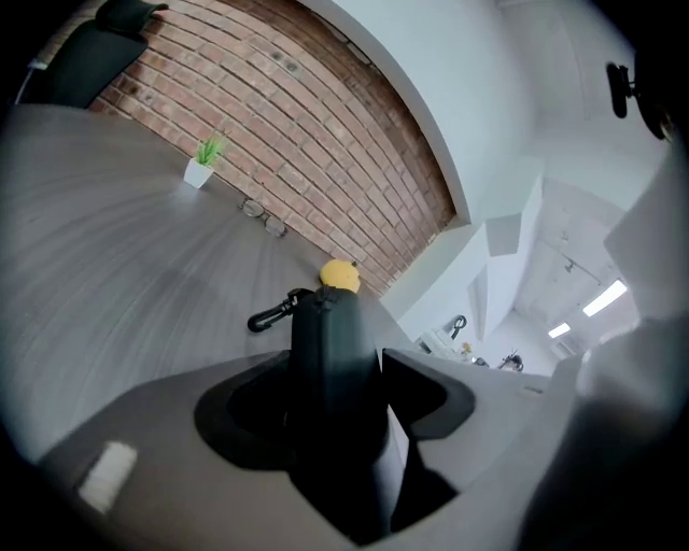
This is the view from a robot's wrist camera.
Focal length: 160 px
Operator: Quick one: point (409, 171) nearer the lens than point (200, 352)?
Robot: No.
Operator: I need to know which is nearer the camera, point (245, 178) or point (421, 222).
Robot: Point (245, 178).
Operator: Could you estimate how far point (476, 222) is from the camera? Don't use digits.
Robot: Seventy-four centimetres.
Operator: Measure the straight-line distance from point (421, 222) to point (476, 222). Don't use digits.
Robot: Thirty-four centimetres.
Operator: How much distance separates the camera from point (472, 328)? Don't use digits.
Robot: Two hundred fifty-six centimetres.
